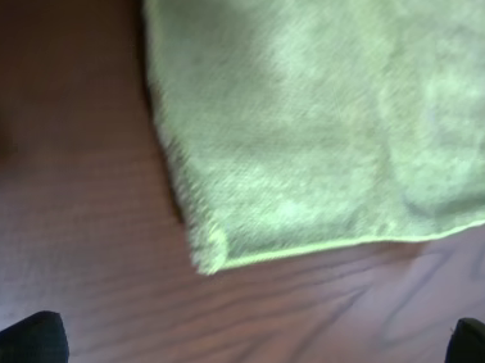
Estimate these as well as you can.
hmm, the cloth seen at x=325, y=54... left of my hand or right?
right

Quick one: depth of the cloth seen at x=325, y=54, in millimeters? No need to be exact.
203

